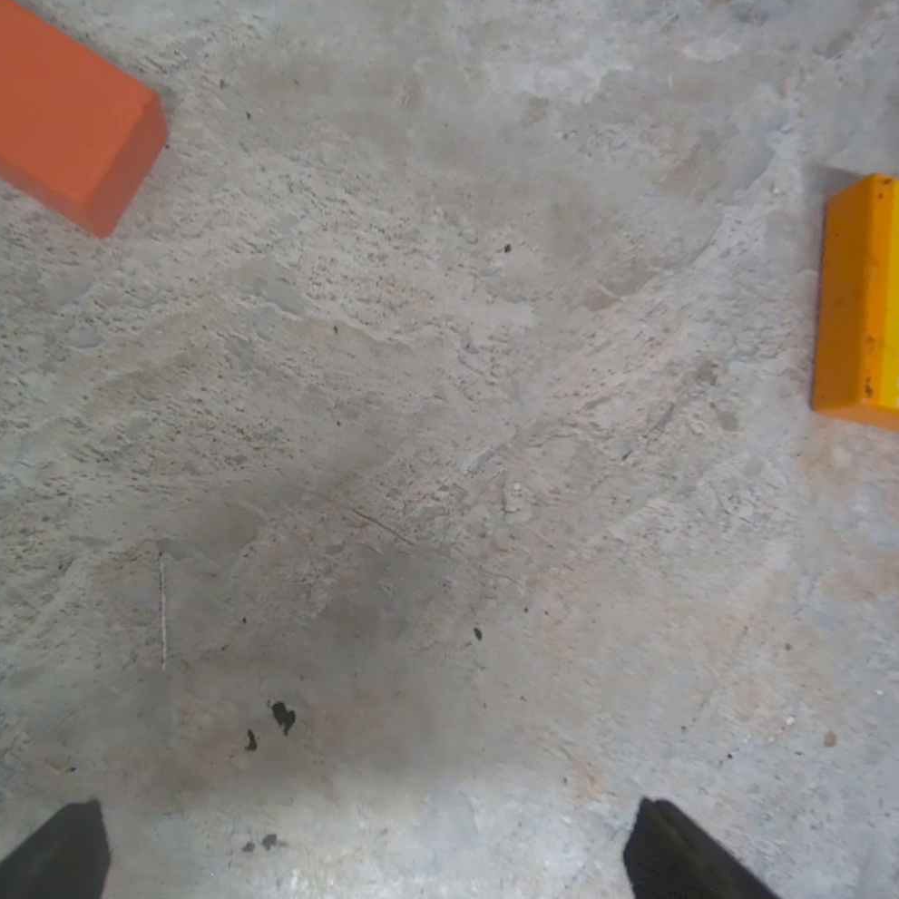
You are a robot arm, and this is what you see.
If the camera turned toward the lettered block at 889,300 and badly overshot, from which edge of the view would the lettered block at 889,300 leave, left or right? Left
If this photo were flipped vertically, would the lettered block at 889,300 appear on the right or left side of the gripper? Right
